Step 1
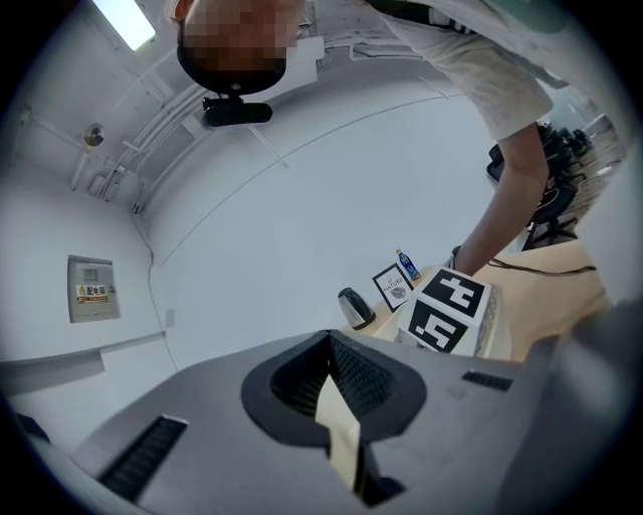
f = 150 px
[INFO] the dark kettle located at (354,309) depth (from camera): 74 centimetres
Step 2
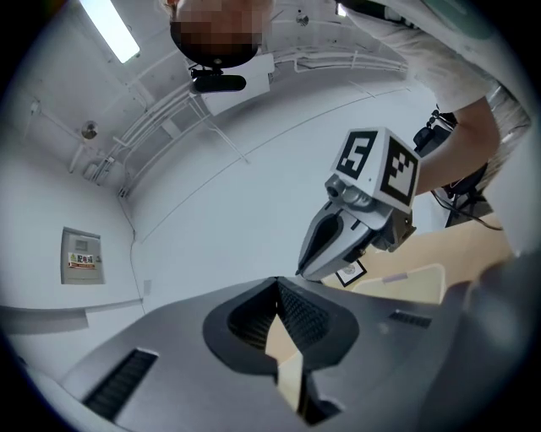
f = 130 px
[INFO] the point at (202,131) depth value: 141 centimetres
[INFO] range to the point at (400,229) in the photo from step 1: 96 centimetres
